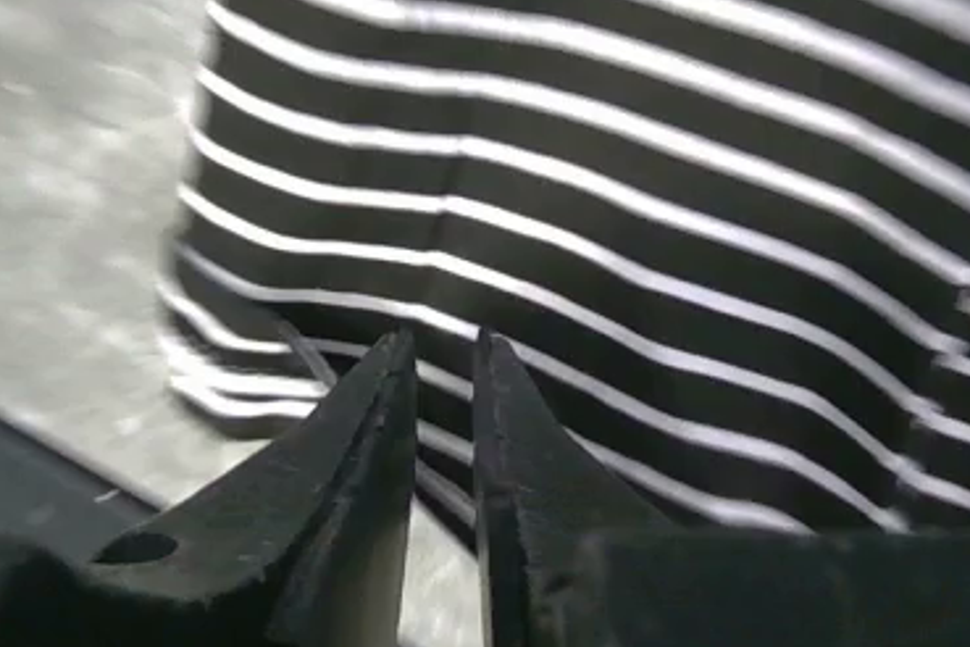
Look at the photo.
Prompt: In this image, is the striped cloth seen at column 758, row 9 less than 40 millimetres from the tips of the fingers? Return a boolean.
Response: False

